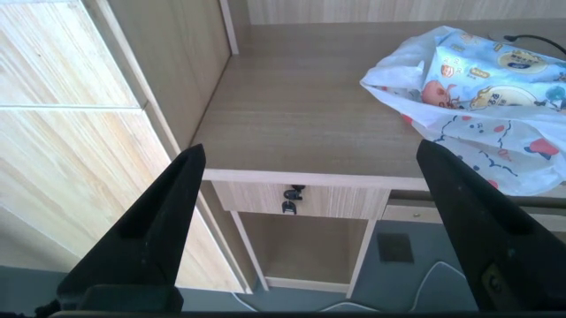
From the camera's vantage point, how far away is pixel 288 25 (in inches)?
26.28

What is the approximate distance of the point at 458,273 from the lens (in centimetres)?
93.0

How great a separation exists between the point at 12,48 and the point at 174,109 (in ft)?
0.569

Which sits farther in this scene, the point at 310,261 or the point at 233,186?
the point at 310,261

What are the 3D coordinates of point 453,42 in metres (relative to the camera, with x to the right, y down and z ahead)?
(0.237, -0.174, 0.406)

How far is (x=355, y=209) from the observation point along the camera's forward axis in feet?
1.600

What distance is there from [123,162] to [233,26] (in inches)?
13.16

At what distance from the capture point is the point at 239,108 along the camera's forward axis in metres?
0.499

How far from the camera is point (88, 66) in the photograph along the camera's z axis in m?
0.310

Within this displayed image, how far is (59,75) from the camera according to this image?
0.323 m

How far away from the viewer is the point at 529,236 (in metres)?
0.079

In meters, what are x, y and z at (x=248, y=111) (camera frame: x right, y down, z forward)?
(-0.061, -0.092, 0.491)

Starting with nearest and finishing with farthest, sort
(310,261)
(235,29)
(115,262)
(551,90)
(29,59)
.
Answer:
(115,262)
(29,59)
(551,90)
(235,29)
(310,261)

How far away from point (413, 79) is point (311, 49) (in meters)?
0.242

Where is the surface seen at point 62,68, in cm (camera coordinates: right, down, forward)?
(-24.6, -10.8, 31.5)

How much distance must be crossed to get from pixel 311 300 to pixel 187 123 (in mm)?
722

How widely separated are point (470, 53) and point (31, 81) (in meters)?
0.555

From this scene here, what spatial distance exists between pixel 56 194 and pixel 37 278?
0.694 metres

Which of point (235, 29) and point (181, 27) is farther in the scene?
point (235, 29)

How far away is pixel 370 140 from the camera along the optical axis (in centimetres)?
43.8

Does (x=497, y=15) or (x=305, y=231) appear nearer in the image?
(x=497, y=15)

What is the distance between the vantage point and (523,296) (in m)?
0.072

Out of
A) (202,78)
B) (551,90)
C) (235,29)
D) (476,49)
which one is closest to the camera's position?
(551,90)
